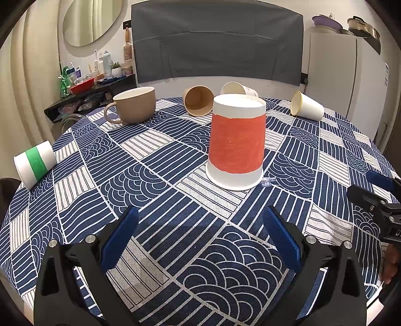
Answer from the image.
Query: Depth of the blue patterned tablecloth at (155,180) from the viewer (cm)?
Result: 18.3 centimetres
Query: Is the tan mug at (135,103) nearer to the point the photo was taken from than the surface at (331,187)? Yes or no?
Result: no
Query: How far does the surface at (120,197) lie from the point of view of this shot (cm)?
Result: 16.2 centimetres
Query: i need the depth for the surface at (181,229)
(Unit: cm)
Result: 13.2 centimetres
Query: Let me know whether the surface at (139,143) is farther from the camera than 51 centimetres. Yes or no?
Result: no
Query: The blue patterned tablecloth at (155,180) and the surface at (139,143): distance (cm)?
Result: 10.2 centimetres
